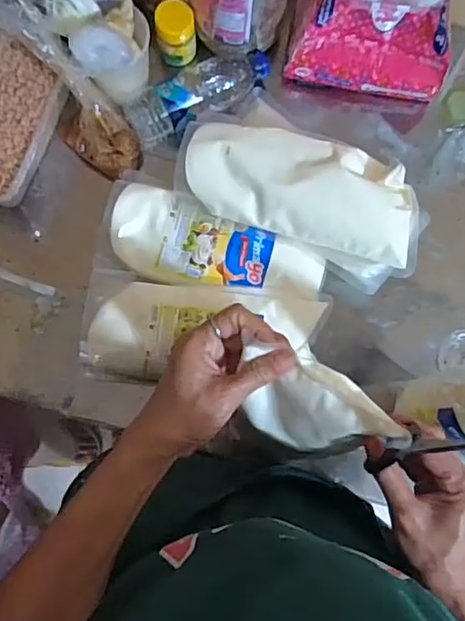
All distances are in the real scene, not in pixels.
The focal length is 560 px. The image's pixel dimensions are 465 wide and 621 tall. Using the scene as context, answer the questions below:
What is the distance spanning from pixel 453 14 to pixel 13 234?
589 millimetres

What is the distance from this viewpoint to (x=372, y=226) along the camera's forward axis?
0.581 m

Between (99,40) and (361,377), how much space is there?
457mm

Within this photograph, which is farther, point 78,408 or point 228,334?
point 78,408

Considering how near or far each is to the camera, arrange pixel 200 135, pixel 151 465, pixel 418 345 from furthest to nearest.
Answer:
pixel 418 345 > pixel 200 135 > pixel 151 465

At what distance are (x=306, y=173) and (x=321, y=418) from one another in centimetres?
27.7

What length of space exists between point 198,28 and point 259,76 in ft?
0.287

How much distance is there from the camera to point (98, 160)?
2.128 ft

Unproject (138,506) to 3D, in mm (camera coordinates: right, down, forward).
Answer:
(-63, 132, 378)

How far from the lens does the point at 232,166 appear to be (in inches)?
22.85

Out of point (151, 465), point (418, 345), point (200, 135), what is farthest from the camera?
point (418, 345)

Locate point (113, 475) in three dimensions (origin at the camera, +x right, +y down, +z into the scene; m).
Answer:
(-0.079, 0.110, 0.375)

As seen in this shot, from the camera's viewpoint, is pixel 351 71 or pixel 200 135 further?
pixel 351 71

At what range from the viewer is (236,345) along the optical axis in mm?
408

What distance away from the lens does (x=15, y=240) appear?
66.6cm

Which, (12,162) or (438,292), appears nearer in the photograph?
(12,162)

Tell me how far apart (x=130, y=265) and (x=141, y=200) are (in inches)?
2.77

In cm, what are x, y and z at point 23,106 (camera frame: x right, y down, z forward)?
(-22.3, -21.7, 61.3)

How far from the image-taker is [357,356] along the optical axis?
0.666 metres

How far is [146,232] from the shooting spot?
61.3 centimetres

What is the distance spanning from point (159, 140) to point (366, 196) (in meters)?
0.264

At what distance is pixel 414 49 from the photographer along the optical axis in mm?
641

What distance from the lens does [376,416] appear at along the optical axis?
1.250 feet
